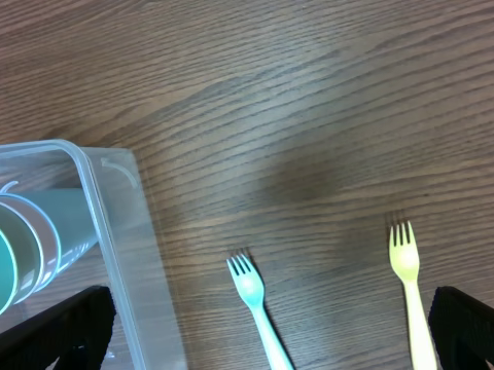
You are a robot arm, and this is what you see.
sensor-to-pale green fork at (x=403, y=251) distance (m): 0.302
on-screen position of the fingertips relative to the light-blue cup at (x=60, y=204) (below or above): below
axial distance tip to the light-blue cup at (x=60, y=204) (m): 0.154
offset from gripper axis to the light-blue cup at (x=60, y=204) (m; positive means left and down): 0.161, 0.050
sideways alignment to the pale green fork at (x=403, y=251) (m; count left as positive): -0.123
